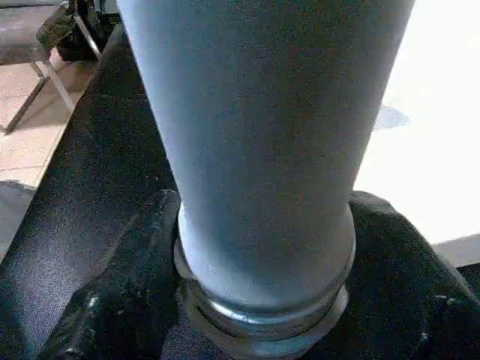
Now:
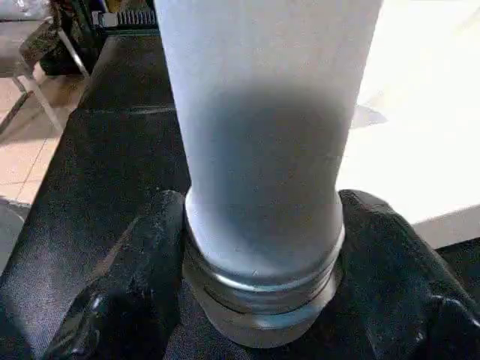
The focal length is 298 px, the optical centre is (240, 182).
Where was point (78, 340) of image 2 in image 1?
on the gripper
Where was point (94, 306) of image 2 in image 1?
on the gripper
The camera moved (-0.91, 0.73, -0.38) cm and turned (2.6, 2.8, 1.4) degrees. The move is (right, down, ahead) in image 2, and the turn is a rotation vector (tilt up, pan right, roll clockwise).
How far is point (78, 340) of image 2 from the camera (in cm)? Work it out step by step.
Same point in image 1: it moves with the camera, so can't triangulate
Depth ≈ 5.1 cm
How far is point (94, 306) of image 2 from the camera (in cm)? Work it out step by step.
Same point in image 1: it moves with the camera, so can't triangulate
Depth ≈ 5.4 cm
